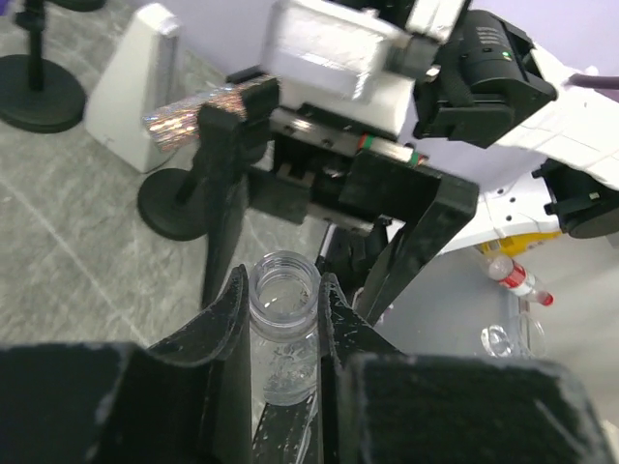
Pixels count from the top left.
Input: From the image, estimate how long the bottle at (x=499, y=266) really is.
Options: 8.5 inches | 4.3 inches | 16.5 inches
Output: 8.5 inches
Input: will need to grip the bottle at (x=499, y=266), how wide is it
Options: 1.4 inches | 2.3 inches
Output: 2.3 inches
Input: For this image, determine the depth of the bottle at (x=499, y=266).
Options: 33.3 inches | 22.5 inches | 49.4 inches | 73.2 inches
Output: 33.3 inches
